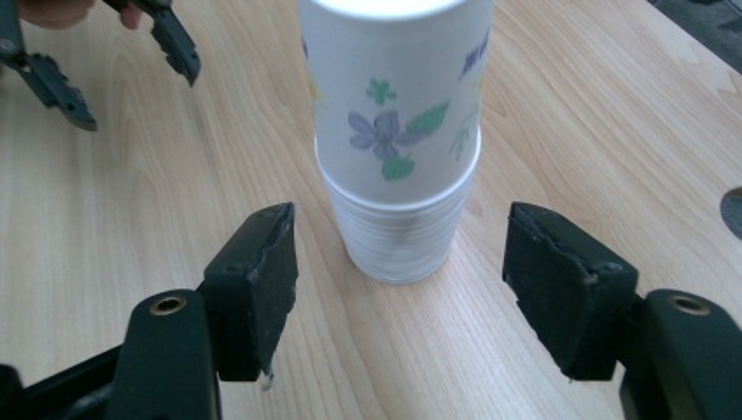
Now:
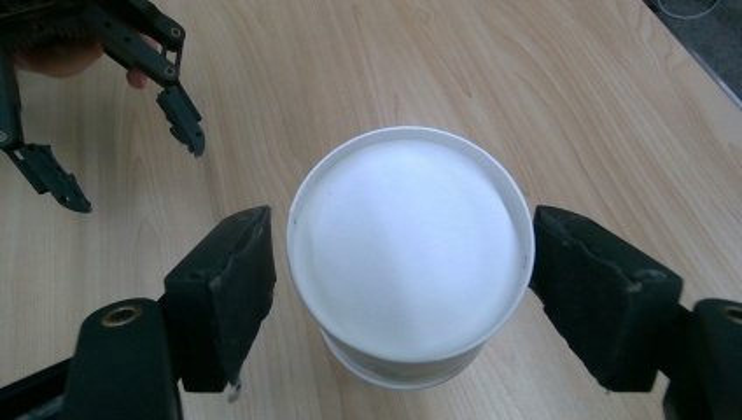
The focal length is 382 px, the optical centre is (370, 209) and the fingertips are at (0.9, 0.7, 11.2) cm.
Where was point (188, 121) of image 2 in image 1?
[183, 42]
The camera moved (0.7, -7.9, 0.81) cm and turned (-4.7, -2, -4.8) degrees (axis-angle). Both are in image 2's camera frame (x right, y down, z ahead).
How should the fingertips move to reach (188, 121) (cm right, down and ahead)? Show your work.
Same point in image 1: (183, 42)
Lens distortion: small
Without the rotation = (183, 42) rotated by (4.7, 2, 4.8) degrees = (208, -9)
Disparity in y = -9 - 121 = -130 px
Pixels from centre = -9 - 209 = -218 px
Depth = (focal length * move down - pixels from centre * move ahead) / disparity = (382 * (-7.9) - (-218) * 0.81) / (-130) = (-3017.8 - (-176.58)) / (-130) = -2841.22 / (-130) = 21.9 cm
Right of the camera = (x - centre x) * depth / focal length = (188 - 370) * 21.9 / 382 = -10.4 cm
Down from the camera = (y - centre y) * depth / focal length = (121 - 209) * 21.9 / 382 = -5.0 cm
Offset = (right, down, depth) - fingertips = (-10.4, -5.0, 21.9) - (0.9, 0.7, 11.2) = (-11.3, -5.7, 10.7) cm
Between the fingers? no
